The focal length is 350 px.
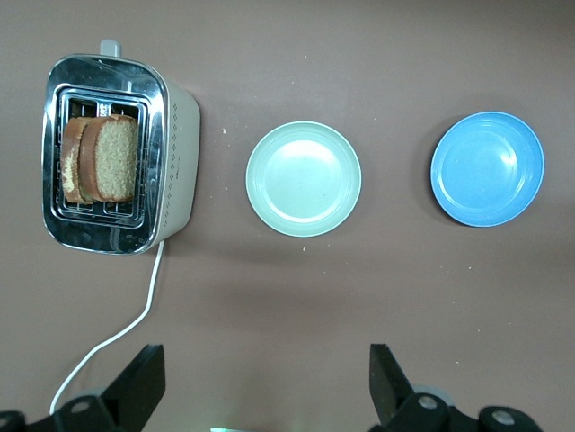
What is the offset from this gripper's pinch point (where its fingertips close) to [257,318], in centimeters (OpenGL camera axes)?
(-5.3, -12.5, -50.0)

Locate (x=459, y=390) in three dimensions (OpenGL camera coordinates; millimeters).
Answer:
(338, -340, -690)

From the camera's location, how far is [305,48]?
0.589 meters

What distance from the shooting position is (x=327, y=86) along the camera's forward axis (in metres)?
0.599

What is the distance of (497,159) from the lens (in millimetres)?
610

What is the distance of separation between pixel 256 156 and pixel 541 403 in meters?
0.744

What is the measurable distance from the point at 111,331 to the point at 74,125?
432 mm

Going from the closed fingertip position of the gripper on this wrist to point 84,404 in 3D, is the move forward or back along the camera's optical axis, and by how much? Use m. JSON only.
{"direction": "back", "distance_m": 0.060}

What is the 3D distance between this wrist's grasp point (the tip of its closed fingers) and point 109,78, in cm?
40.6

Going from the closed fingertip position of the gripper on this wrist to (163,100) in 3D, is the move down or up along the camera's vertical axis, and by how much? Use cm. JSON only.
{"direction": "up", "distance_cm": 21.1}

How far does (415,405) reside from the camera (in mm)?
103

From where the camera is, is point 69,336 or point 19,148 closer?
point 19,148

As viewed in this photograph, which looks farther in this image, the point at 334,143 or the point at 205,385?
the point at 205,385

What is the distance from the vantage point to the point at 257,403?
0.693 m

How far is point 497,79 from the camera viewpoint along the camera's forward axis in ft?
1.960

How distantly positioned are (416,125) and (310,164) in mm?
198

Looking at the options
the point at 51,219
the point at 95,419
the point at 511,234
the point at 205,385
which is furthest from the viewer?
the point at 205,385

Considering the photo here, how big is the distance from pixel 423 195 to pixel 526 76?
0.265 metres

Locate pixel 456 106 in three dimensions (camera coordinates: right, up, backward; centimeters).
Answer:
(29.0, 19.8, -60.4)

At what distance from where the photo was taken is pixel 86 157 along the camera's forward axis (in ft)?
1.297

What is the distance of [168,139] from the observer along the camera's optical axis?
0.447 meters

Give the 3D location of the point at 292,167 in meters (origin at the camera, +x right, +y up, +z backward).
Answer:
(0.003, 0.092, -0.613)

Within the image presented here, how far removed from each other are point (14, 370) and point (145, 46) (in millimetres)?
666

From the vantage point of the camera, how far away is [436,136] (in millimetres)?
611

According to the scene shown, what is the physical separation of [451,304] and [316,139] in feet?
1.323

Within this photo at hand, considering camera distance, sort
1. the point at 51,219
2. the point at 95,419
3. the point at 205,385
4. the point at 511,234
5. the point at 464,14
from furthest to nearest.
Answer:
1. the point at 205,385
2. the point at 511,234
3. the point at 464,14
4. the point at 51,219
5. the point at 95,419

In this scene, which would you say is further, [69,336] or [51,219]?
[69,336]
